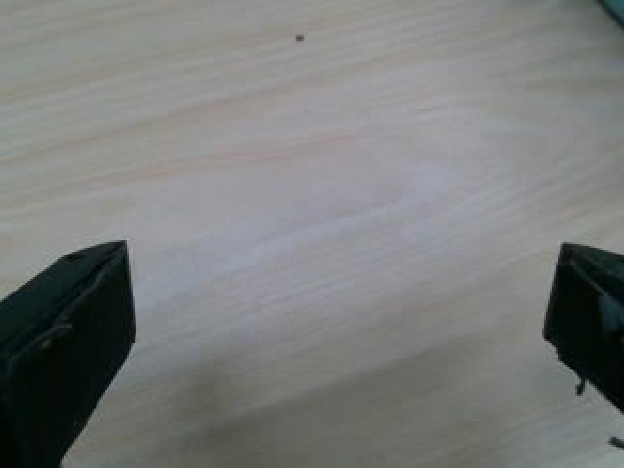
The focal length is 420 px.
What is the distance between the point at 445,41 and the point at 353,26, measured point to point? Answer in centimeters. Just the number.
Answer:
3.7
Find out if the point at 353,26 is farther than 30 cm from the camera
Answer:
no
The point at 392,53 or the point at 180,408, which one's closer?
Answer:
point at 180,408
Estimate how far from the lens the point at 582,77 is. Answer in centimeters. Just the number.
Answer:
15.9
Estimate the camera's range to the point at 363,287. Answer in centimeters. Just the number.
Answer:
12.6
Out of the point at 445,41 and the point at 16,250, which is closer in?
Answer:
point at 16,250
